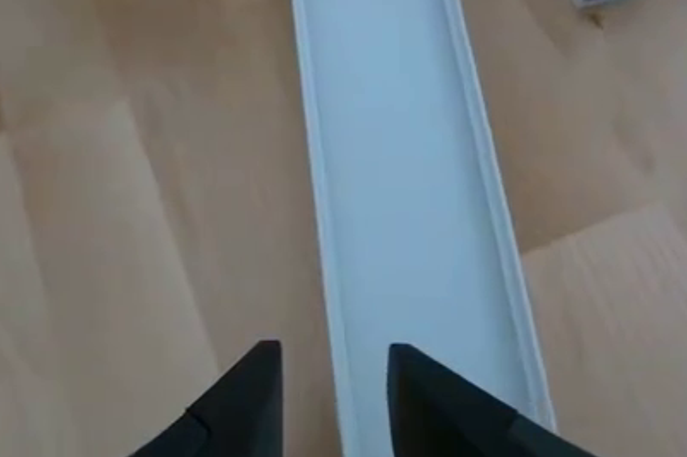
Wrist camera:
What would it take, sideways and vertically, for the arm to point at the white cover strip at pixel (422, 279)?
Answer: Go 30 mm right and 0 mm up.
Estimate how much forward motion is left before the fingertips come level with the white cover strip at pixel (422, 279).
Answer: 48 mm forward.
